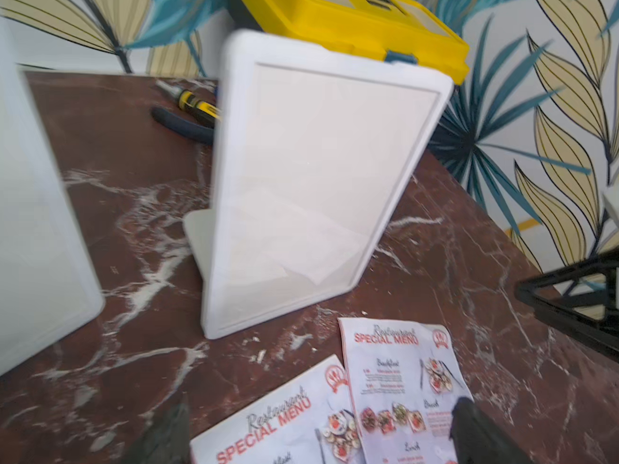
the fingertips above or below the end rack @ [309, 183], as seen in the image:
Below.
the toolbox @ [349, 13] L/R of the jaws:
Right.
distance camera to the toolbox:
36 centimeters.
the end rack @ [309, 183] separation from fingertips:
15 centimeters.
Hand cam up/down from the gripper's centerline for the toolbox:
Up.
